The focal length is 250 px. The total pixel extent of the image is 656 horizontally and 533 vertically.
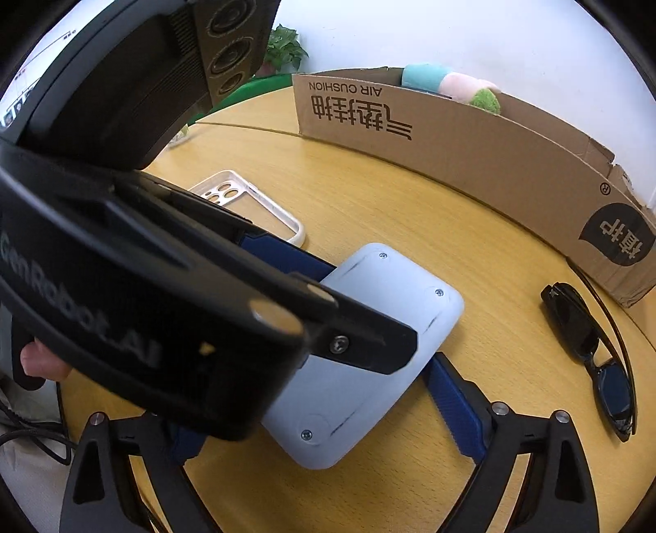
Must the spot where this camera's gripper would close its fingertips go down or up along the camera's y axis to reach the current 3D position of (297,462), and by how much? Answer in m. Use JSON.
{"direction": "down", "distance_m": 0.034}

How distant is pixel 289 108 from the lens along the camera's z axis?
409 millimetres

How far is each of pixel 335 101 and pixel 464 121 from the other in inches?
5.53

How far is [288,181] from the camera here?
227 mm

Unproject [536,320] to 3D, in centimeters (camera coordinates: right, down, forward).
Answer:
(13.6, 2.5, 12.1)

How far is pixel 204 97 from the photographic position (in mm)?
71

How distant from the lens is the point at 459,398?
7.6 cm

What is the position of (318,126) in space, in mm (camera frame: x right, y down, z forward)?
(-12, -191, 262)

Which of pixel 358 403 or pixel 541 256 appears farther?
pixel 541 256

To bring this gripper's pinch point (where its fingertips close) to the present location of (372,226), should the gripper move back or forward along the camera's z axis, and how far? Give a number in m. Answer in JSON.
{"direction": "forward", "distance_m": 0.049}

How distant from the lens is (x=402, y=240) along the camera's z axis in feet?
0.550

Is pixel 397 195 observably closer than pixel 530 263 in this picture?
No

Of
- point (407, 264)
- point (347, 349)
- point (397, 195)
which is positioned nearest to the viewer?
point (347, 349)

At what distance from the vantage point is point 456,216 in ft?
0.591

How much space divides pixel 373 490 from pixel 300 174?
25.6 centimetres

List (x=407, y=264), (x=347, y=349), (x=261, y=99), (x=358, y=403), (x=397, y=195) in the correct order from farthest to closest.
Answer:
(x=261, y=99)
(x=397, y=195)
(x=407, y=264)
(x=358, y=403)
(x=347, y=349)

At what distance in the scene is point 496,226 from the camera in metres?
0.172

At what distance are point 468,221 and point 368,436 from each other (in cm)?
17.2

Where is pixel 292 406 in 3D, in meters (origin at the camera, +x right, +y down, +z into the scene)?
(-0.014, 0.047, 0.087)

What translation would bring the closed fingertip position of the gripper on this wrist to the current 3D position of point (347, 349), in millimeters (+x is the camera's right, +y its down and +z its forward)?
(4, -20, -67)

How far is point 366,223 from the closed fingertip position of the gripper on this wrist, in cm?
9.9

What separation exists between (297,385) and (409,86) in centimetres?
47.6

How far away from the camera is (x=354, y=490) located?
0.278 ft

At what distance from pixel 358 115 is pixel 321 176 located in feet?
0.262

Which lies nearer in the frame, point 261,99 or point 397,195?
point 397,195

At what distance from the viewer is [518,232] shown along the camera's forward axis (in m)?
0.167

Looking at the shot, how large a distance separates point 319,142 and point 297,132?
5.9cm
